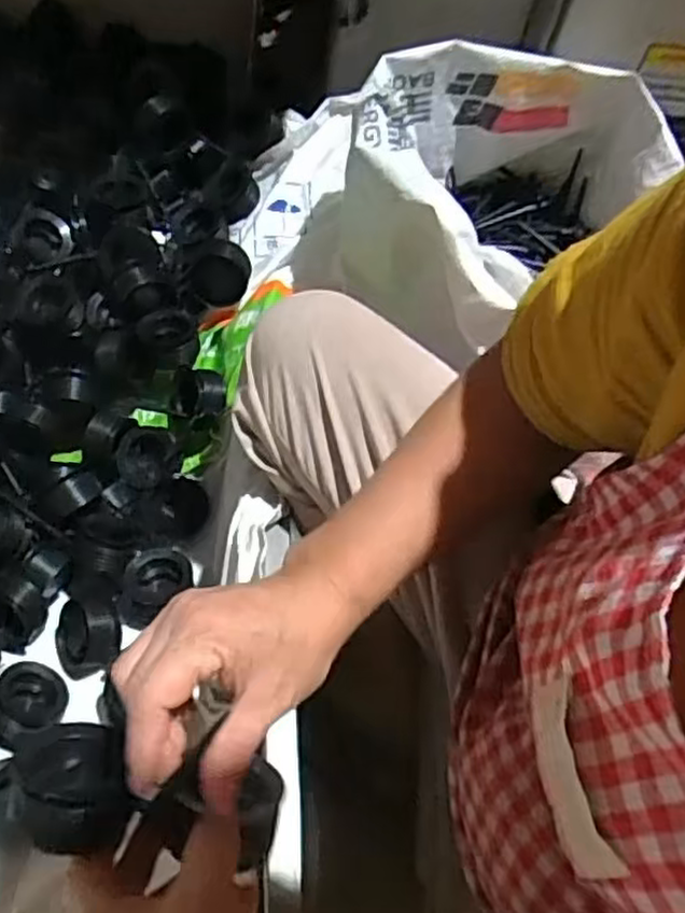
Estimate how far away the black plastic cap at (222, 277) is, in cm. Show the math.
Opposite edges: (218, 239), (218, 307)
Actual size ≈ 6.5 cm
Apparent size = 307 - 239 = 68 px
Focal length ≈ 760 px
Depth = focal length * actual size / apparent size = 760 * 6.5 / 68 = 72.6 cm
